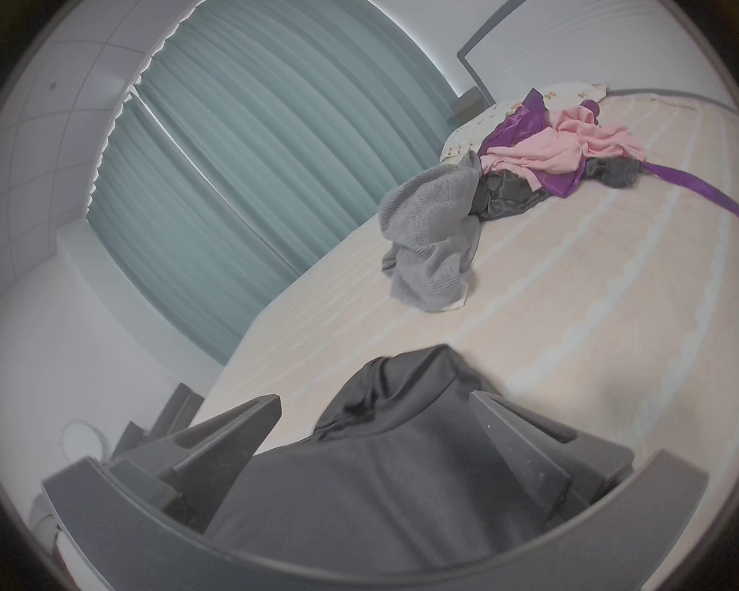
Say whether the spot at <390, 143> is located less than 2000 mm from the camera that shot this.
(A) Yes
(B) No
-> A
What distance separates the spot at <352, 148> from the camera?
(A) 2085 mm
(B) 1167 mm
(C) 653 mm
(D) 3725 mm
-> B
Can you tell if the spot at <296, 139> is closer to the camera than the spot at <430, 258>?
(A) Yes
(B) No
-> B
How far off is the spot at <513, 237> from whoever took this picture?
(A) 233 mm
(B) 370 mm
-> A
How far apart, point to point, are the spot at <352, 148> and the spot at <513, 237>?
(A) 876 mm
(B) 1313 mm
-> B
Distance from camera: which is greater, the spot at <534, 247> or the spot at <192, 236>?
(A) the spot at <534, 247>
(B) the spot at <192, 236>
-> B
